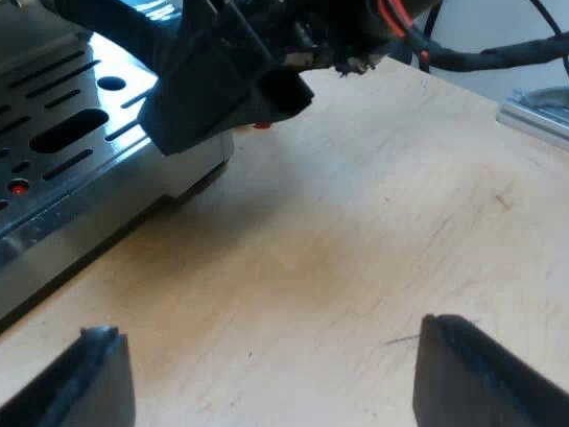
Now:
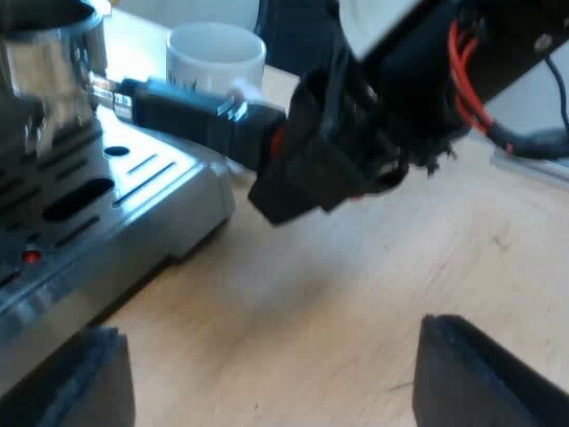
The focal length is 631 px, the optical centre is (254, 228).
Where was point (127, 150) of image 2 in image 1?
[124, 84]
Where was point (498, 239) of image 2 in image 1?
[501, 197]
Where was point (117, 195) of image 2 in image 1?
[111, 129]
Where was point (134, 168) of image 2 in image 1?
[129, 102]
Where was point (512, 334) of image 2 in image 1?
[512, 293]
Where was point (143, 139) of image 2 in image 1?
[136, 72]
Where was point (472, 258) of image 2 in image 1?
[474, 215]
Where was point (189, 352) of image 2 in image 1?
[182, 296]
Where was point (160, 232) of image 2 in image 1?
[155, 170]
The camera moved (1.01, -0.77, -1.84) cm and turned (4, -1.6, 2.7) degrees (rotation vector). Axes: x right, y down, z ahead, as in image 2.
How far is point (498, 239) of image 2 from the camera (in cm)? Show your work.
Same point in image 1: (501, 197)
Lens distortion: small
With the camera's turn undone = (501, 197) rotated by (-4, 1.6, -2.7) degrees = (520, 229)
Disparity in x = 520 − 498 = 22 px
Pixels from centre = 520 − 254 = 266 px
Depth = (focal length × move right − pixels from centre × move ahead) / disparity = (631 × 1.01 − 266 × (-1.84)) / 22 = (637.31 − (-489.44)) / 22 = 1126.75 / 22 = 51.2 cm
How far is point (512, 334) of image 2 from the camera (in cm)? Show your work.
Same point in image 1: (512, 293)
Lens distortion: small
With the camera's turn undone = (512, 293) rotated by (-4, 1.6, -2.7) degrees = (539, 326)
Disparity in x = 539 − 512 = 27 px
Pixels from centre = 539 − 254 = 285 px
Depth = (focal length × move right − pixels from centre × move ahead) / disparity = (631 × 1.01 − 285 × (-1.84)) / 27 = (637.31 − (-524.4)) / 27 = 1161.71 / 27 = 43.0 cm
